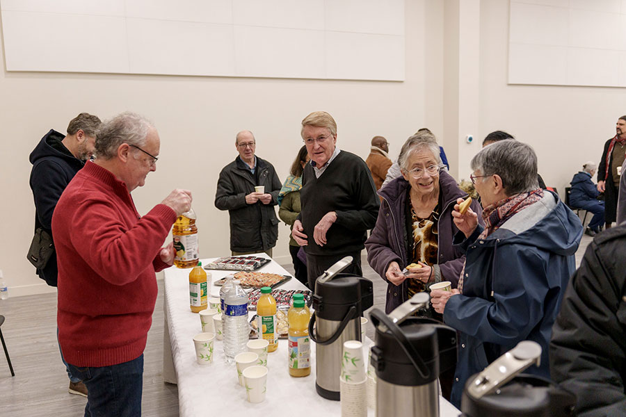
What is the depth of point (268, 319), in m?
1.627
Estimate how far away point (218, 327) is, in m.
1.797
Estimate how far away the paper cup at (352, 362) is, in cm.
114.0
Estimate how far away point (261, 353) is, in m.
1.494
